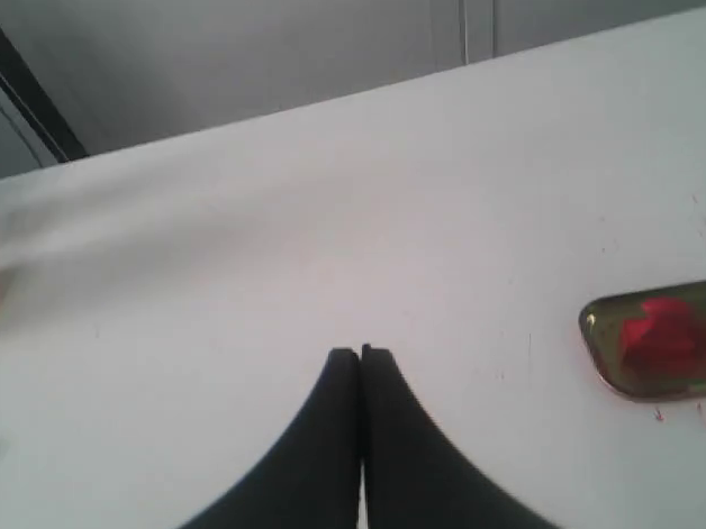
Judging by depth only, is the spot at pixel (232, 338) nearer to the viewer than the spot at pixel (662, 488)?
no
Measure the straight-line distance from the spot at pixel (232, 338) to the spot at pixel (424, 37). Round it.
approximately 69 cm
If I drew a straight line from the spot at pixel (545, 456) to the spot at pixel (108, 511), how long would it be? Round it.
approximately 30 cm
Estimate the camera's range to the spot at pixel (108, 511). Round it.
approximately 39 cm
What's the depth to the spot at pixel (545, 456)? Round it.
approximately 36 cm
